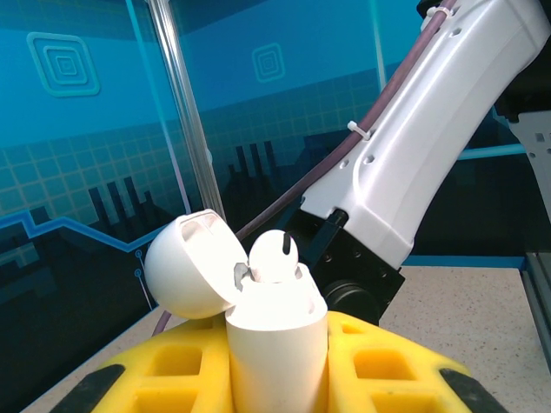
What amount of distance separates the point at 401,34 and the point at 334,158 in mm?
549

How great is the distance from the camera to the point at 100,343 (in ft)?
2.219

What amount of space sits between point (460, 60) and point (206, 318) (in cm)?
19.9

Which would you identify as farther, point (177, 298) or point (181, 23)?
point (181, 23)

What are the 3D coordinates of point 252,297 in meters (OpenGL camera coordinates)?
(-0.005, -0.018, -0.067)

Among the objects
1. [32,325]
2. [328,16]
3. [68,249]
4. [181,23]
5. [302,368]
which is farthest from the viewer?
[181,23]

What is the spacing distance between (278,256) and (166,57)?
0.908 meters

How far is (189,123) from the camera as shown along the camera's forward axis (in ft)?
2.934

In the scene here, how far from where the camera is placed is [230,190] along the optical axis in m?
0.940

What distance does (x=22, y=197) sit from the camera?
1.885 feet

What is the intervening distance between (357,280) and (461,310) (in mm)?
452

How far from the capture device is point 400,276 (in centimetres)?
18.9

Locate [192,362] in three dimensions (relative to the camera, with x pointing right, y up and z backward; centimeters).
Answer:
(-1.7, -3.1, -6.7)

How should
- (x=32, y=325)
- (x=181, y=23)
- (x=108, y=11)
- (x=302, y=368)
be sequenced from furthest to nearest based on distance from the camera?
1. (x=181, y=23)
2. (x=108, y=11)
3. (x=32, y=325)
4. (x=302, y=368)

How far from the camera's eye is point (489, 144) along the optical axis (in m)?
0.622

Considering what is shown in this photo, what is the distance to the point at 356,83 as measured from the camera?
2.287 feet

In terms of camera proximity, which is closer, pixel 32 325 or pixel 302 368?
pixel 302 368

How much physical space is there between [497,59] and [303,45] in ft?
1.928

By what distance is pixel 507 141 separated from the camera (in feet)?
1.994

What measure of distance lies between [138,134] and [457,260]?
0.756 metres

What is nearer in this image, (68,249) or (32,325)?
(32,325)

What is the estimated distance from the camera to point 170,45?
0.845 meters

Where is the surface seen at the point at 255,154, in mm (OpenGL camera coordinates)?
(-52, 133, -867)
